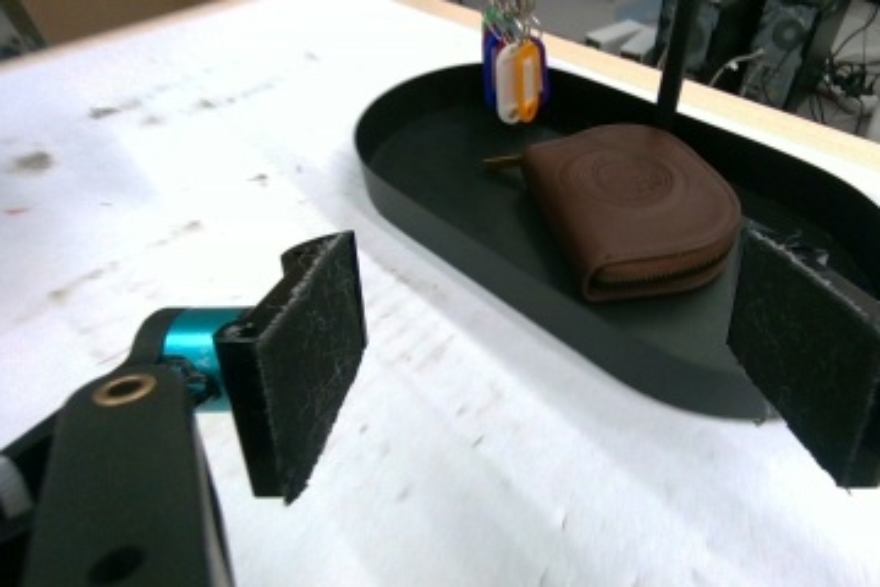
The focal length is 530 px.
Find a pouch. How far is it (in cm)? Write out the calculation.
Position in the image: (634, 209)
Edges: (555, 233), (729, 183)
Apparent size = √((729 − 555)² + (233 − 183)²) = 181 px
Actual size ≈ 8.7 cm
Distance from the camera = focal length × actual size ÷ apparent size = 530 × 8.7 ÷ 181 = 25.5 cm
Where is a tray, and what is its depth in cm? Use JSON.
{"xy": [668, 355], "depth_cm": 18.9}
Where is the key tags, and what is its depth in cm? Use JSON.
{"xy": [512, 77], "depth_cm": 31.5}
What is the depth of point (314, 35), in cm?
47.7
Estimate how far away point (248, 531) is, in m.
0.178
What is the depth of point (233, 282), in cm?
26.0
